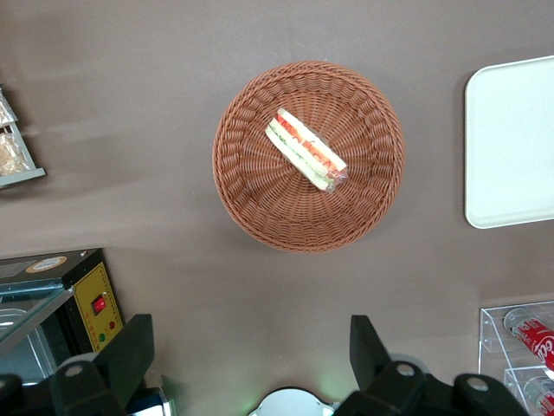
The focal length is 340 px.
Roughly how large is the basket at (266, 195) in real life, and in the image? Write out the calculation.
Real size ≈ 28.9 cm
Edge pixels: (308, 61), (308, 251)
Apparent size = 251 - 61 = 190 px
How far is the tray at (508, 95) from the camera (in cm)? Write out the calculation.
Real size ≈ 26.5 cm
Edge pixels: (509, 63), (509, 224)
Apparent size = 224 - 63 = 161 px
Depth = focal length * real size / apparent size = 340 * 26.5 / 161 = 56.0 cm
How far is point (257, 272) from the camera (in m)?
0.631
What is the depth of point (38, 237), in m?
0.622
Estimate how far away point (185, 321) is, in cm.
66.6
